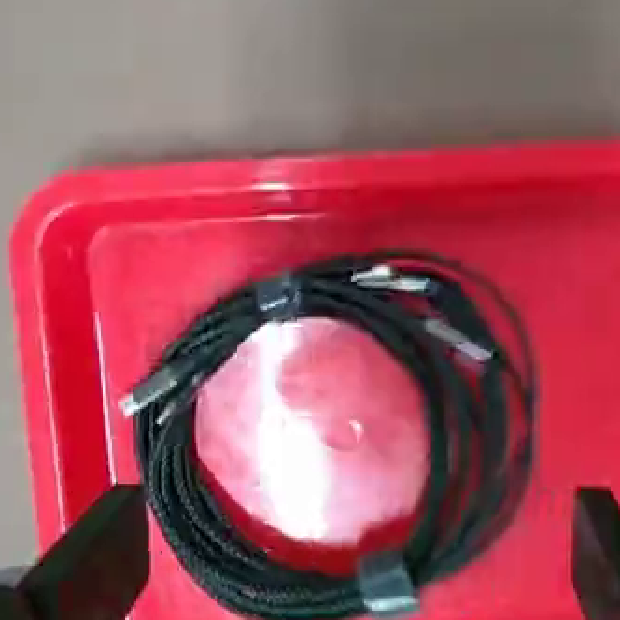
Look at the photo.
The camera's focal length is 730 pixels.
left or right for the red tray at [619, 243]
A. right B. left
A

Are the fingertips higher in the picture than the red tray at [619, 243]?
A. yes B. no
B

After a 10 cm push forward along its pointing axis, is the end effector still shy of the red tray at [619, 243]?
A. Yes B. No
A

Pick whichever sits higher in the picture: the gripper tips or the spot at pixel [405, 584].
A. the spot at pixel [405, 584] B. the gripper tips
B

